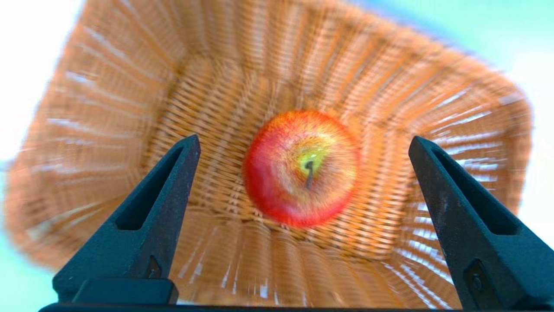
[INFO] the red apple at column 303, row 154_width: 7.4 cm
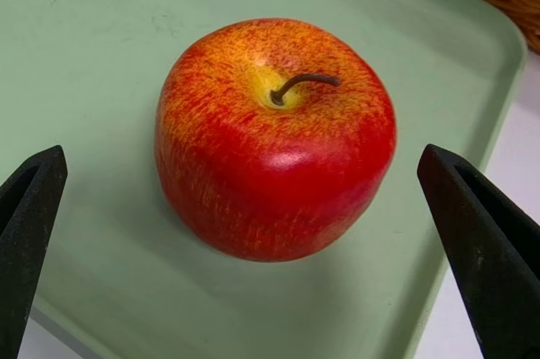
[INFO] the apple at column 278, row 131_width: 7.4 cm
